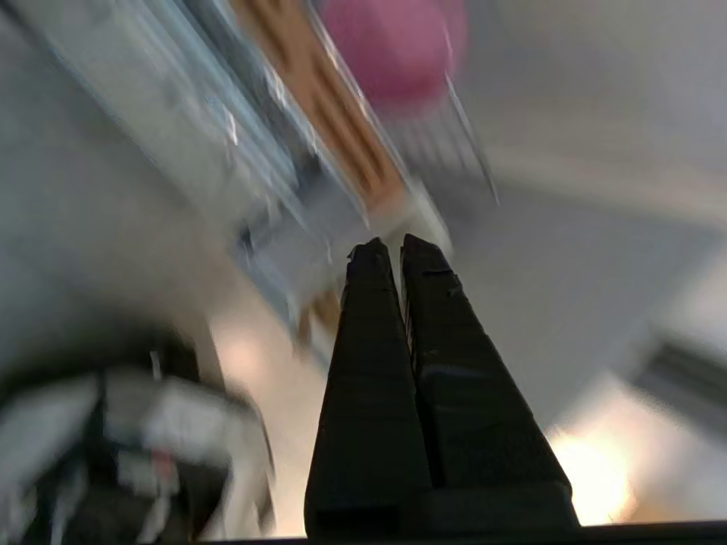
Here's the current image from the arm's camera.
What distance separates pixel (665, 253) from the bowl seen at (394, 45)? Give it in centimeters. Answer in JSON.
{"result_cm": 26.1}

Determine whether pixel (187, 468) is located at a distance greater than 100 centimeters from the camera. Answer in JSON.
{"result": false}

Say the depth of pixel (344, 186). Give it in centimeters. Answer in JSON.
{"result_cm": 41.3}

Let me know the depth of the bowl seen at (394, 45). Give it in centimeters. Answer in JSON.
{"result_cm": 37.3}

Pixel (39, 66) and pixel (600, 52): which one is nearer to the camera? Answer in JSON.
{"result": "pixel (600, 52)"}

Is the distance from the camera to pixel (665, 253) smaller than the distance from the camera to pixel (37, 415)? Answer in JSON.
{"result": true}

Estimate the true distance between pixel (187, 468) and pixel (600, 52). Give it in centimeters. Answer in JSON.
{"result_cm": 79.9}

